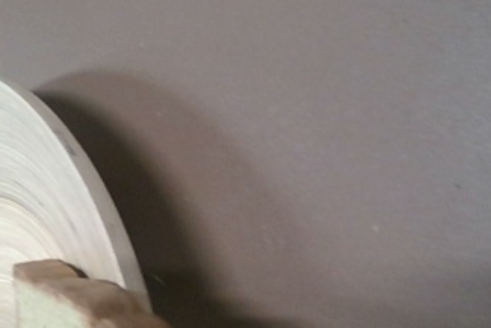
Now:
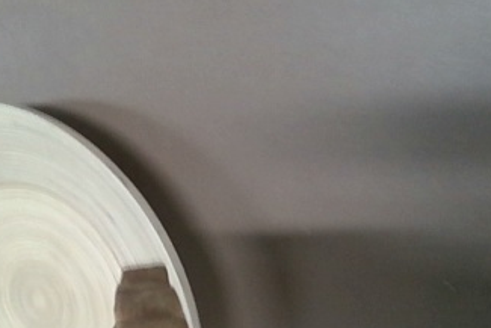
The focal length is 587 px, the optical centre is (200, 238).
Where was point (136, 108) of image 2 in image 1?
[129, 67]
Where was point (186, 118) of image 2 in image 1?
[189, 66]
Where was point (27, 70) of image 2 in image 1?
[20, 50]
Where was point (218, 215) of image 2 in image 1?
[231, 216]
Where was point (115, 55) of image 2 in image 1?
[108, 0]
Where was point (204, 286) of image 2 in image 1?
out of view
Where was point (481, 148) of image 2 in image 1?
out of view
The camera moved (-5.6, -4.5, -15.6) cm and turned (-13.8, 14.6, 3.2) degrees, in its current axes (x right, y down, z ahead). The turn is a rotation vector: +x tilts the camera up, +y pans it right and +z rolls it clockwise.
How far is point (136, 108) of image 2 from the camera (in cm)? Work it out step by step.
In image 1: (129, 67)
Lens distortion: small
Without the rotation = (129, 67) rotated by (13.8, -14.6, -3.2) degrees = (-66, -113)
Shift in y = -113 − 108 = -221 px
Pixels from centre = -113 − 238 = -351 px
Depth = (focal length × move down − pixels from centre × move ahead) / shift = (587 × (-4.5) − (-351) × (-15.6)) / (-221) = (-2641.5 − 5475.6) / (-221) = -8117.1 / (-221) = 36.7 cm
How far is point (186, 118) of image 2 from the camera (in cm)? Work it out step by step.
In image 1: (189, 66)
Lens distortion: small
Without the rotation = (189, 66) rotated by (13.8, -14.6, -3.2) degrees = (9, -110)
Shift in y = -110 − 118 = -228 px
Pixels from centre = -110 − 238 = -348 px
Depth = (focal length × move down − pixels from centre × move ahead) / shift = (587 × (-4.5) − (-348) × (-15.6)) / (-228) = (-2641.5 − 5428.8) / (-228) = -8070.3 / (-228) = 35.4 cm
